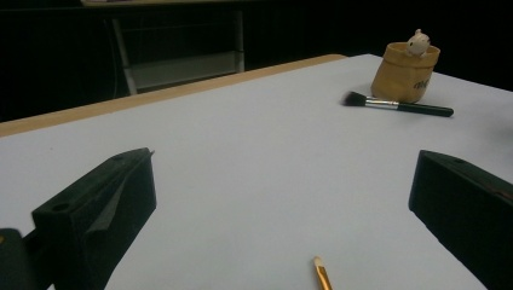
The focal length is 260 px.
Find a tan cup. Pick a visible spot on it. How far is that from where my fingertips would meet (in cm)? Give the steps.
Where the fingertips would meet: at (279, 162), depth: about 11.4 cm
Tan cup: at (403, 74), depth: about 37.7 cm
Ahead = object depth - fingertip depth = 37.7 - 11.4 = 26.3 cm
Right of the fingertips: about 20.2 cm
Down from the fingertips: about -11.1 cm
Straight-line distance = sqrt(ahead^2 + right^2 + down^2) = sqrt(26.3^2 + 20.2^2 + (-11.1)^2) = 35.0 cm
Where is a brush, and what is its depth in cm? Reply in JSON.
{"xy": [355, 99], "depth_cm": 39.5}
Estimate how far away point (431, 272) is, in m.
0.182
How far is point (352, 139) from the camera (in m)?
0.325
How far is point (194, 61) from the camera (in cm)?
175.8
